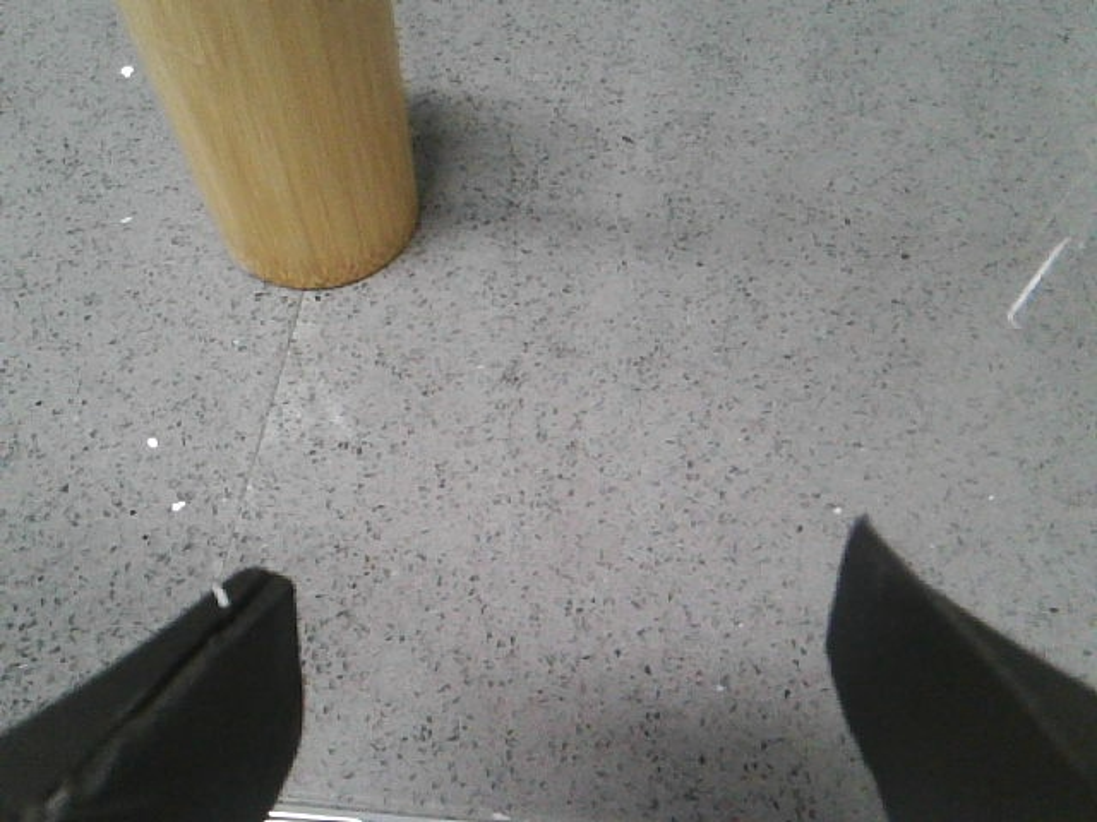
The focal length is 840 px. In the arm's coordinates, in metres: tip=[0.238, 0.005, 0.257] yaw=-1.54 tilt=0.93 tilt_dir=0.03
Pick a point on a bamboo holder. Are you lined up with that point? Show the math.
Bamboo holder: pixel (280, 93)
Where the gripper would land, going straight down: (567, 784)
Error right in the picture: about -0.080 m
Error up in the picture: about 0.174 m
Picture right, in the arm's axes = (cos(yaw), sin(yaw)) = (cos(-1.54), sin(-1.54)) = (0.031, -1.000)
Picture up, in the arm's axes = (-sin(yaw), cos(yaw)) = (1.000, 0.031)
Move = error right * picture right + error up * picture up = -0.080 * (0.031, -1.000) + 0.174 * (1.000, 0.031) = (0.172, 0.085) m
Target = tip + move = (0.238, 0.005) + (0.172, 0.085) = (0.410, 0.090) m
Length of the move = sqrt(0.172^2 + 0.085^2) = 0.192 m
Lined up (within 0.02 m)? 0.192 >= 0.02, so no
